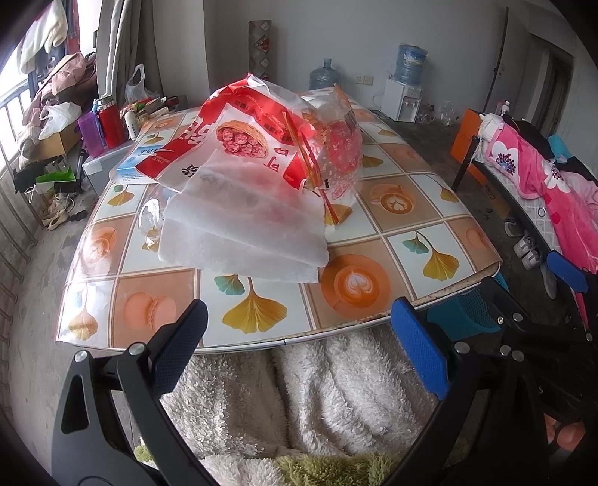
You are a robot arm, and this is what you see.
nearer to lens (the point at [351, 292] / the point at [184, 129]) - The point at [351, 292].
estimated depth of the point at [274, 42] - 1.29 m.
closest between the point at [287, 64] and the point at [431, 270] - The point at [431, 270].
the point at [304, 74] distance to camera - 1.55 m.
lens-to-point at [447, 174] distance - 1.27 m.
